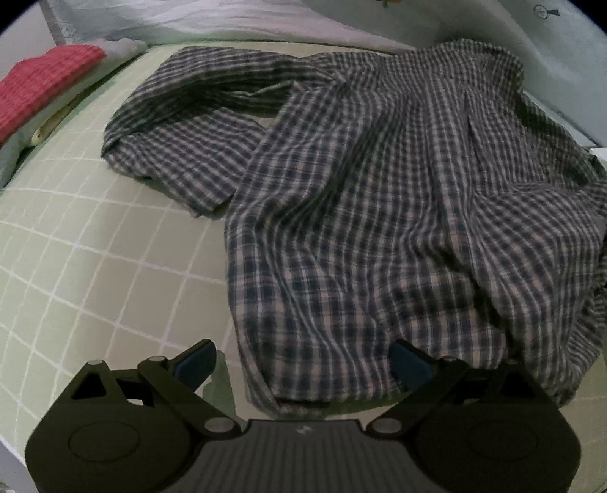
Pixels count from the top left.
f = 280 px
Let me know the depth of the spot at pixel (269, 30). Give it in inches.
13.5
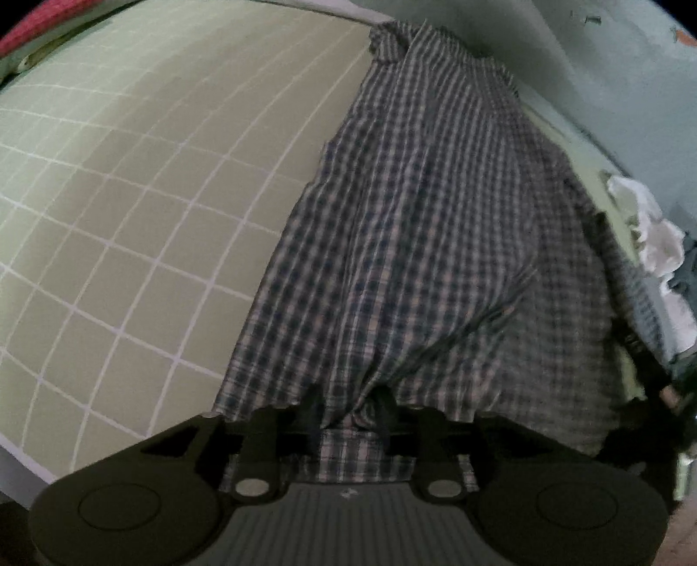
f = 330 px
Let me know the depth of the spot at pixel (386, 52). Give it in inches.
10.9
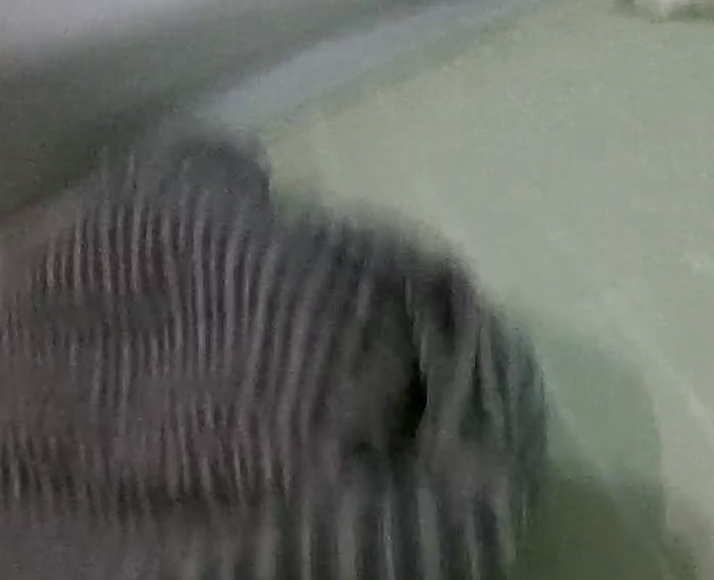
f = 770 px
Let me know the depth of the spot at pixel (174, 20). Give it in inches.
17.5
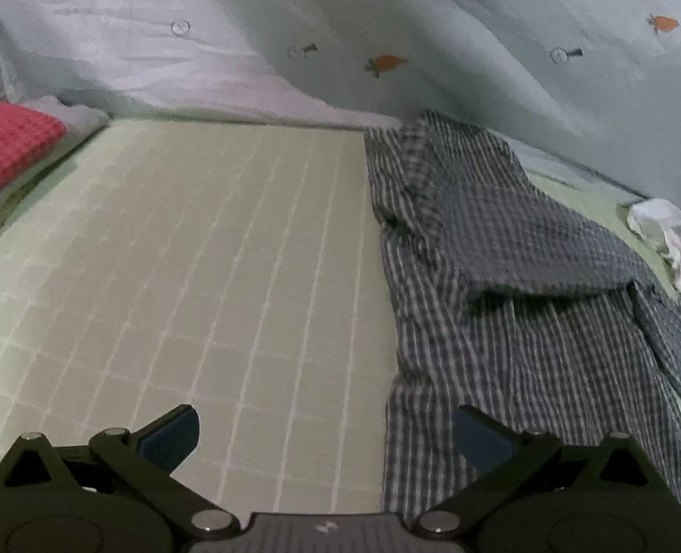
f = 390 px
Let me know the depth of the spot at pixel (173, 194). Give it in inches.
15.7
